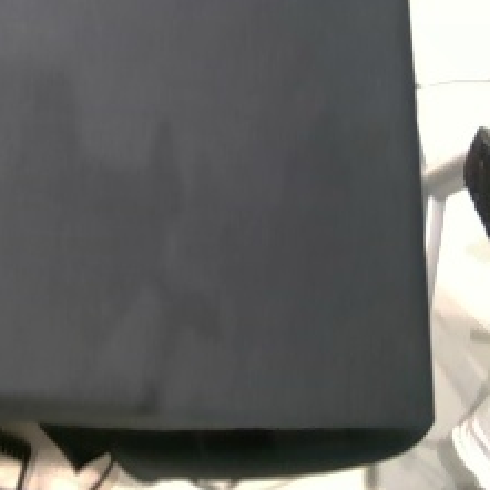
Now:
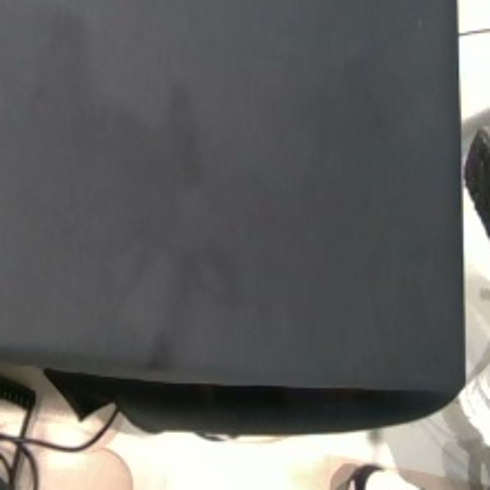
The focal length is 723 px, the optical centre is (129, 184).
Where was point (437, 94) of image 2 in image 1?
[398, 145]
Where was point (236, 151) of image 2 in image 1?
[209, 204]
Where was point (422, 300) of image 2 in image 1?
[390, 340]
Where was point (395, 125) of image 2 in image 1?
[359, 175]
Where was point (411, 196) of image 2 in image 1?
[376, 242]
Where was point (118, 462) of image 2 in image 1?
out of view
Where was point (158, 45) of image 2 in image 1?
[134, 107]
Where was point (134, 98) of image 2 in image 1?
[112, 157]
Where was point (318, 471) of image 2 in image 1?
out of view
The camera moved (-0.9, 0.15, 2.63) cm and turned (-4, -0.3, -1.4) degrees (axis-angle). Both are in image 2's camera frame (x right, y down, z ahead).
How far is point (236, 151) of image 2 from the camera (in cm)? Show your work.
Same point in image 1: (209, 204)
Lens distortion: small
Without the rotation = (209, 204) rotated by (4, 0.3, 1.4) degrees = (213, 156)
Shift in x = 213 - 236 = -23 px
Pixels from centre = 213 - 129 = 84 px
Depth = (focal length * move right - pixels from centre * move ahead) / shift = (723 * (-0.9) - 84 * 2.63) / (-23) = (-650.7 - 220.92) / (-23) = -871.62 / (-23) = 37.9 cm
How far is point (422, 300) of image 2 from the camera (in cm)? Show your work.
Same point in image 1: (390, 340)
Lens distortion: small
Without the rotation = (390, 340) rotated by (4, 0.3, 1.4) degrees = (388, 294)
Shift in x = 388 - 422 = -34 px
Pixels from centre = 388 - 129 = 259 px
Depth = (focal length * move right - pixels from centre * move ahead) / shift = (723 * (-0.9) - 259 * 2.63) / (-34) = (-650.7 - 681.17) / (-34) = -1331.87 / (-34) = 39.2 cm
